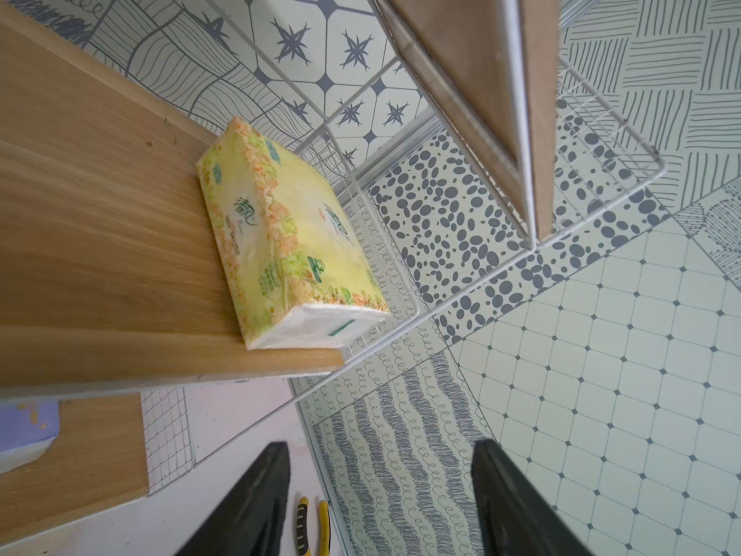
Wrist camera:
Should the end effector go left or right so it's aligned with the pale yellow-green tissue box at x=286, y=236?
Left
Along the approach vector, what's the offset from the TCP to the pale yellow-green tissue box at x=286, y=236, in millimeters?
89 millimetres
How should the TCP move vertically in its camera image, up or down, to point straight at the pale yellow-green tissue box at x=286, y=236?
Up
